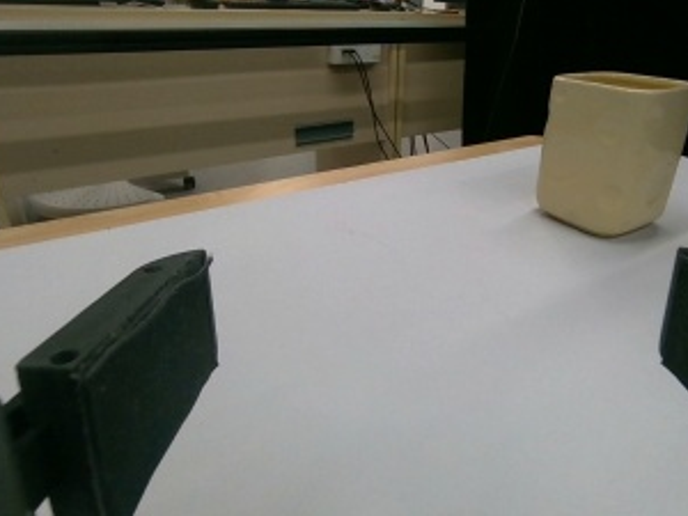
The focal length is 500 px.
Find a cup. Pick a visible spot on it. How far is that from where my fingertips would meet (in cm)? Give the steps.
Where the fingertips would meet: pixel (425, 273), depth ≈ 11.4 cm
Cup: pixel (615, 147), depth ≈ 34.2 cm
Forward = object depth − fingertip depth = 34.2 − 11.4 = 22.8 cm
Right of the fingertips ≈ 15.0 cm
Down from the fingertips ≈ -7.2 cm
Distance = √(forward² + right² + down²) = √(22.8² + 15.0² + (-7.2)²) = 28.2 cm
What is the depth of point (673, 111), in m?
0.337
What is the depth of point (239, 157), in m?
1.499
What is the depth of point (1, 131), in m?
1.151
